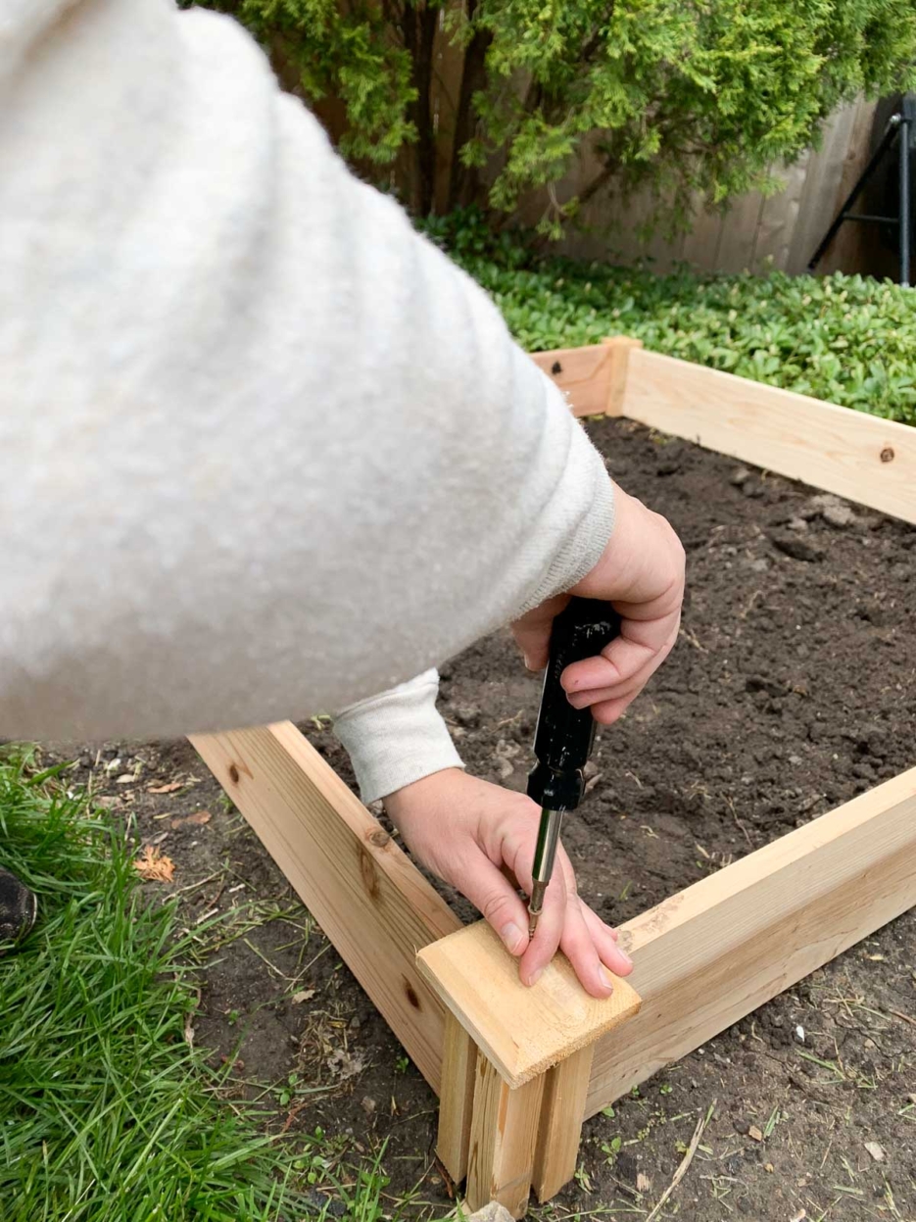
The estimate for the length of the screwdriver shaft is 0.10 metres.
